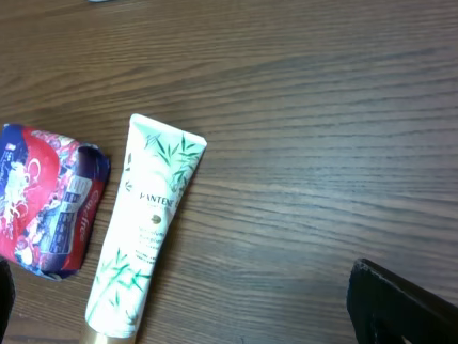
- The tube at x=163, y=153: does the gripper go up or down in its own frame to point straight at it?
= down
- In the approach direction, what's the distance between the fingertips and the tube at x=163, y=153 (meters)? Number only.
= 0.203
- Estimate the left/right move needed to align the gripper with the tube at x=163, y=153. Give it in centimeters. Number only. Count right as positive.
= -1.4
